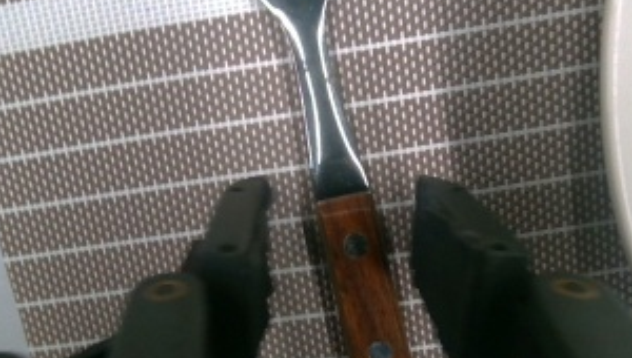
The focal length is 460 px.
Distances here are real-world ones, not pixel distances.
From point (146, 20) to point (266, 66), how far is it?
3.0 cm

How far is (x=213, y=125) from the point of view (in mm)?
111

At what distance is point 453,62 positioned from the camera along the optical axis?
109mm

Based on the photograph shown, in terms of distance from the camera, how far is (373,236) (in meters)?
0.099

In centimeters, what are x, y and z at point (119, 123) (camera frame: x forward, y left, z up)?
(11.0, 4.8, 1.4)

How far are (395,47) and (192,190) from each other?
2.35 inches

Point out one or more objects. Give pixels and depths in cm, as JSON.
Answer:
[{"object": "wooden handle", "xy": [369, 323], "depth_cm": 10.7}]

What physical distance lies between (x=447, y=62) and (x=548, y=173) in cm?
3.7

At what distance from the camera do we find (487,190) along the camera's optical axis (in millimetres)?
114

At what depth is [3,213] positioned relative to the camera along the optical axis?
0.113 m

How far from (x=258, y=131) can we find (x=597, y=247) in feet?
0.294

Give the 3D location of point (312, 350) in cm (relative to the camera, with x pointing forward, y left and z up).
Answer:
(12.1, 0.1, -4.6)

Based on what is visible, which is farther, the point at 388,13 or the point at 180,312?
the point at 388,13

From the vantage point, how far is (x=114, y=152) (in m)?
0.111

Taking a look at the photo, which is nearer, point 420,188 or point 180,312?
point 180,312

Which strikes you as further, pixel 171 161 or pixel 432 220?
pixel 171 161

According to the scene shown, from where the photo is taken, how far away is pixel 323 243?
111 mm

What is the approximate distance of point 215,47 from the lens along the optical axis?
107 millimetres
